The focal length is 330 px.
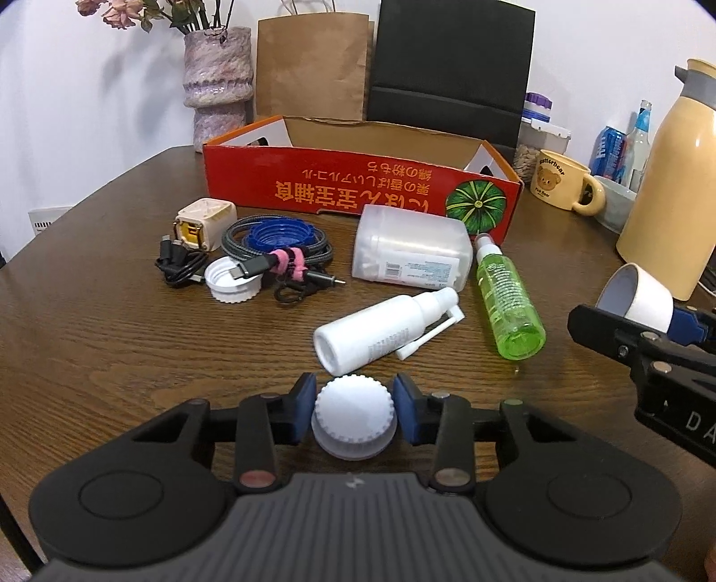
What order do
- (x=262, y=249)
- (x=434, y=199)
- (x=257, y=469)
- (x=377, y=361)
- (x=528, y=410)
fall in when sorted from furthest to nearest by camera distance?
(x=434, y=199)
(x=262, y=249)
(x=377, y=361)
(x=528, y=410)
(x=257, y=469)

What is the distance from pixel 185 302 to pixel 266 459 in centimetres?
18.5

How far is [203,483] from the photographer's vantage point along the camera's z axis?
53 mm

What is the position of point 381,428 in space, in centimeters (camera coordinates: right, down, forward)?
(1.0, 5.1, 12.5)

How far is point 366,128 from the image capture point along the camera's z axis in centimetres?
47.5

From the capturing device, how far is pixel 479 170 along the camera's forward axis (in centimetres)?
42.2

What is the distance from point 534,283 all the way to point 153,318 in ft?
1.022

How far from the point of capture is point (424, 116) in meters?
0.476

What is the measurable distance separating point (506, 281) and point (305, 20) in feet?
1.821

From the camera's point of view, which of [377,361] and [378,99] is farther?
[378,99]

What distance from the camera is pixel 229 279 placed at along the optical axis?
8.44 inches

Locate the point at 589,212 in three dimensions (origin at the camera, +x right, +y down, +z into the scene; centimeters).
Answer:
(37.0, -13.7, 42.4)

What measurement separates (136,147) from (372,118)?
59.3cm

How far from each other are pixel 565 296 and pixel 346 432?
245mm

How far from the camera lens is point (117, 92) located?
1.753 feet

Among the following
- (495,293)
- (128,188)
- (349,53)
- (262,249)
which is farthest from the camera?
(349,53)

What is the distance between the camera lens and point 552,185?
1.461ft

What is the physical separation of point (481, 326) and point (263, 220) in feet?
0.647

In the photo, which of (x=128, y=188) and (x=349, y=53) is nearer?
(x=128, y=188)

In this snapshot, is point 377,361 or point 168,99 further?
point 168,99

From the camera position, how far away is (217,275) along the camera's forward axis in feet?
0.712

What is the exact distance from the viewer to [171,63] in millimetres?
508

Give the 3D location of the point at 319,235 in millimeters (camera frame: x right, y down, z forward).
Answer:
(-31, -54, 281)
